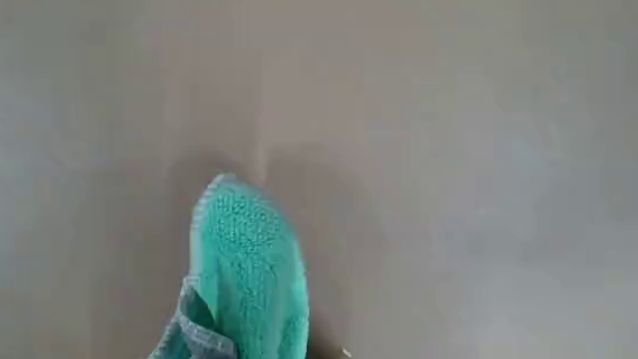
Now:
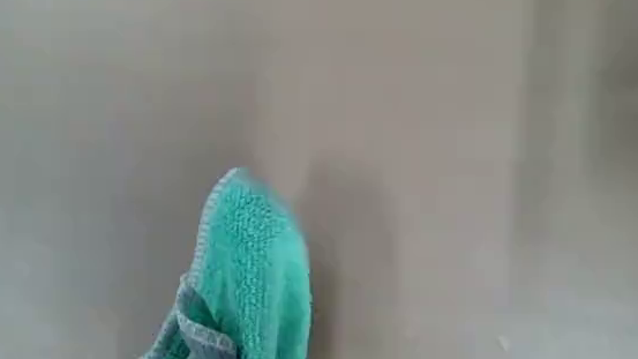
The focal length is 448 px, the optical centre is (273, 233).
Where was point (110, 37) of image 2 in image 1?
out of view
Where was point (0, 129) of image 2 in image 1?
[224, 14]
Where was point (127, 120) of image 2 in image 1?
[408, 18]
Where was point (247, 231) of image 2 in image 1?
moved
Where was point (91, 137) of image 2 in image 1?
[356, 37]
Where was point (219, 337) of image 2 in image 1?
moved
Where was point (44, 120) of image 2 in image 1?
[289, 7]
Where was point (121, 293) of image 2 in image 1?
[379, 223]
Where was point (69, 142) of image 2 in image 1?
[325, 41]
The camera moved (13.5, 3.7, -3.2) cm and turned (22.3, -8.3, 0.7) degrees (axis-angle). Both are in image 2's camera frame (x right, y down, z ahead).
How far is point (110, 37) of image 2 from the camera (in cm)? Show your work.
In image 1: out of view, so can't triangulate
Depth ≈ 20.0 cm
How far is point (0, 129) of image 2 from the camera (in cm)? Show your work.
In image 1: (224, 14)
Lens distortion: small
Corrected for the turn = (224, 14) rotated by (-22.3, 8.3, -0.7) degrees = (290, 205)
Shift in x = 290 − 0 = 290 px
Pixels from centre = 290 − 273 = 17 px
Depth = (focal length × move right − pixels from centre × move ahead) ÷ shift = (448 × 13.5 − 17 × (-3.2)) ÷ 290 = (6048 − (-54.4)) ÷ 290 = 6102.4 ÷ 290 = 21.0 cm
